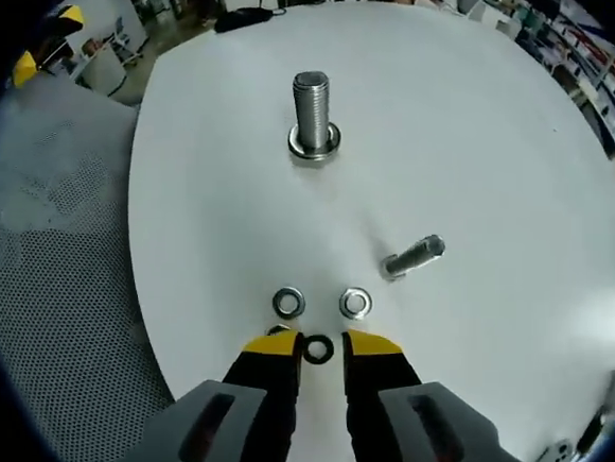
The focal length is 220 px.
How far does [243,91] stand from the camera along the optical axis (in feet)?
0.65

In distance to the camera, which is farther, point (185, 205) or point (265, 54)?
point (265, 54)

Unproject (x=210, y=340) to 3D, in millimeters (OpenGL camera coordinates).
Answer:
(-65, -72, -127)

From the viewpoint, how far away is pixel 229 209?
0.15m

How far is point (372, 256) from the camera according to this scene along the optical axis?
0.14 meters

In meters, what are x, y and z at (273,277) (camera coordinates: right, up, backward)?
(-0.022, -0.029, -0.137)

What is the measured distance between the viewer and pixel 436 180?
152 millimetres

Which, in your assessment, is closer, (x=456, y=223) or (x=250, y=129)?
(x=456, y=223)

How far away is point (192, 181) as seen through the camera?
0.540ft

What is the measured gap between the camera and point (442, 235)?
0.454 ft

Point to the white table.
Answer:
[508, 170]

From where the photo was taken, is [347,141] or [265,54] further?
[265,54]

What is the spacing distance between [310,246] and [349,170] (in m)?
0.06

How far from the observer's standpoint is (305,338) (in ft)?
0.41

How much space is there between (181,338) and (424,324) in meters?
0.17

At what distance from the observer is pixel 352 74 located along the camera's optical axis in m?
0.20

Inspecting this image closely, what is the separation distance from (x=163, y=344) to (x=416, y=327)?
0.18 meters

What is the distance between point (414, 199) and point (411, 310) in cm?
7.8
